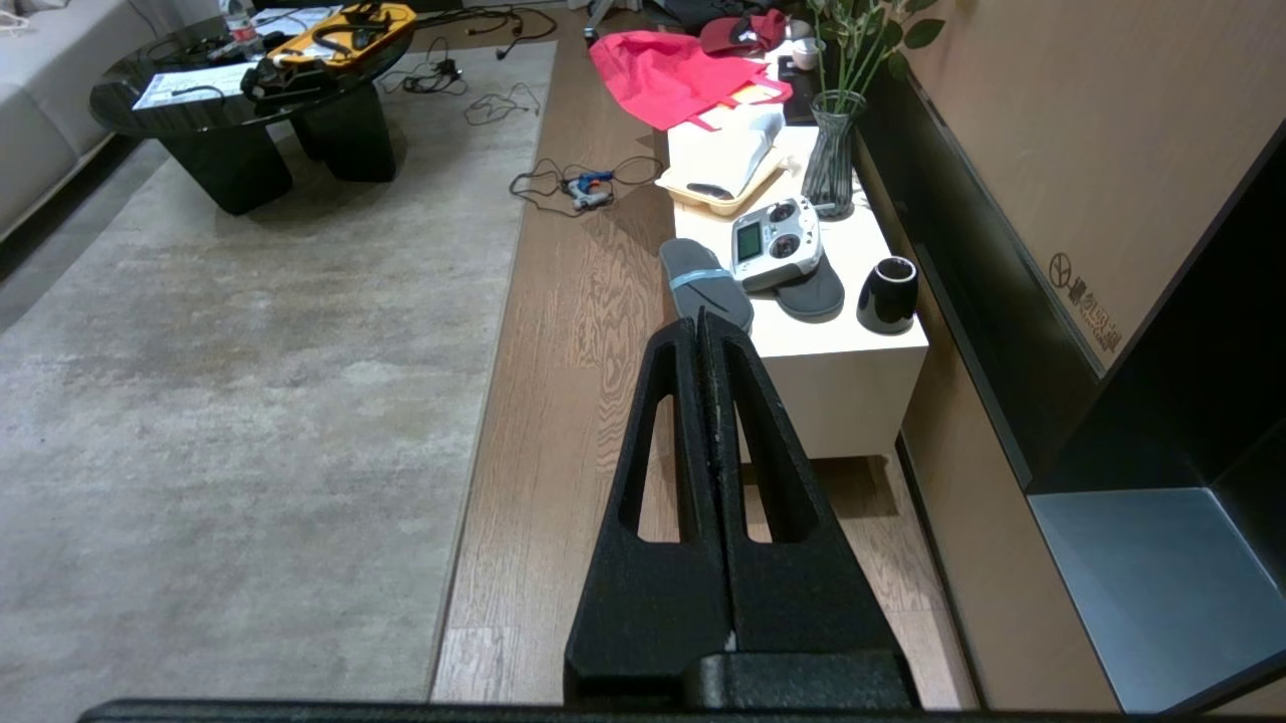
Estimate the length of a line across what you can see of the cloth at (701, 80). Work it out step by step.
True size ≈ 42.8 cm
Endpoints: (604, 80), (773, 80)
Size in pixels = 773 - 604 = 169 px
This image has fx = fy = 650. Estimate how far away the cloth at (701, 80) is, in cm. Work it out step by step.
Distance = focal length * true size / size in pixels = 650 * 42.8 / 169 = 164.6 cm
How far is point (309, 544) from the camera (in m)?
1.305
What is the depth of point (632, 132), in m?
2.325
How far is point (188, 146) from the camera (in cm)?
192.8
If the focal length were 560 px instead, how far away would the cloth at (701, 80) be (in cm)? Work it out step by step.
Distance = focal length * true size / size in pixels = 560 * 42.8 / 169 = 141.8 cm
